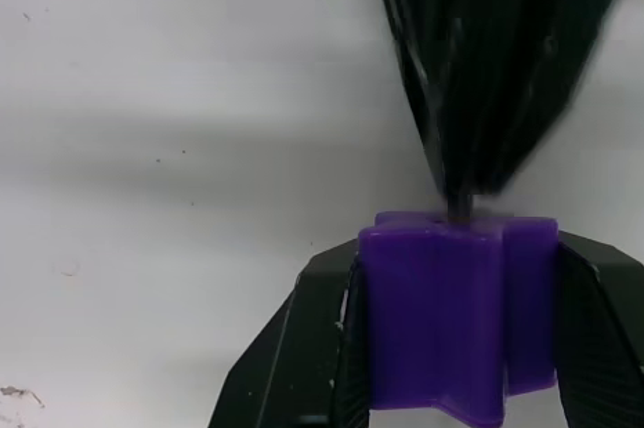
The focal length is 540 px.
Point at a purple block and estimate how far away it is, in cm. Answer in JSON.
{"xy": [458, 315], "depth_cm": 7.8}
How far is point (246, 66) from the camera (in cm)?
9.9
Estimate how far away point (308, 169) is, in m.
0.102
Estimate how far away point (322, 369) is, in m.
0.063
